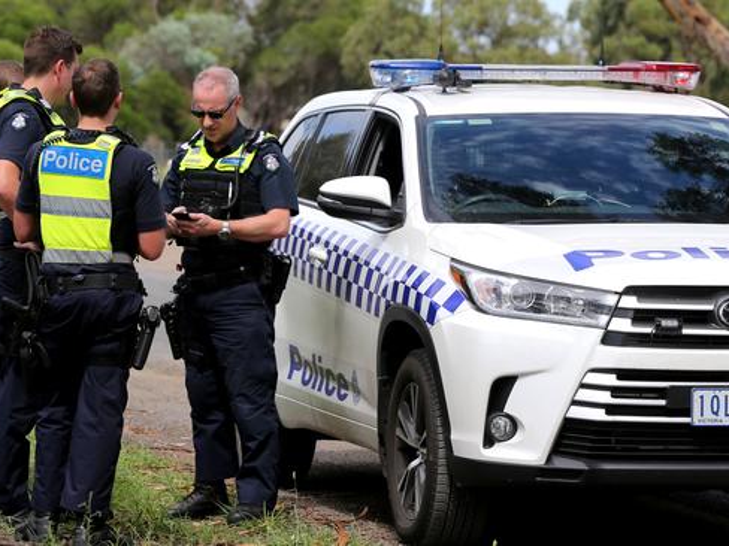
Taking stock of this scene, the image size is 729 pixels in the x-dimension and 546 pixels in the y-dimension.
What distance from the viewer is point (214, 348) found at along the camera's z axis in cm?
1460

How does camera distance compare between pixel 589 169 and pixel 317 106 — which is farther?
pixel 317 106

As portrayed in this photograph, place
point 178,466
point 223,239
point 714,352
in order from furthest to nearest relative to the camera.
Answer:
point 178,466, point 223,239, point 714,352

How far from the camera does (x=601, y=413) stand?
1216 centimetres

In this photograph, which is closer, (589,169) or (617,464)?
(617,464)

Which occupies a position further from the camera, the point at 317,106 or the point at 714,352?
the point at 317,106

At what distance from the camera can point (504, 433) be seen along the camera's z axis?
12.4m

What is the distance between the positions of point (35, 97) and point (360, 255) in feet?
5.12

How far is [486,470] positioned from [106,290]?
1.47m

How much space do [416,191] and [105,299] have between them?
192 centimetres

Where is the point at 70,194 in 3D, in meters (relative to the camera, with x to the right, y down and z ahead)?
(-1.00, -0.27, 12.88)

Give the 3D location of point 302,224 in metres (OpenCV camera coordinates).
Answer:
(-0.27, -0.21, 16.54)

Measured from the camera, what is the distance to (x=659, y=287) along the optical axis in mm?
12106

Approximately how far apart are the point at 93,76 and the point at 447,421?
1694 millimetres

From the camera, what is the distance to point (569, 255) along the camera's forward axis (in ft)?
41.3

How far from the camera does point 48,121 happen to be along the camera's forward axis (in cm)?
1395

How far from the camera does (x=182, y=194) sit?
1469 cm

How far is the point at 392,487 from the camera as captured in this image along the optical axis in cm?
1407

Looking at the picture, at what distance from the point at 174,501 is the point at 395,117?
1843mm

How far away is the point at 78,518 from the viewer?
517 inches

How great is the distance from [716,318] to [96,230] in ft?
7.23

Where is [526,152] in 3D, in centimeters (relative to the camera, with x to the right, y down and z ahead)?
(64, -47, 1492)

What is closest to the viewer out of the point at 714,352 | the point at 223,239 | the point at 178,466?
the point at 714,352
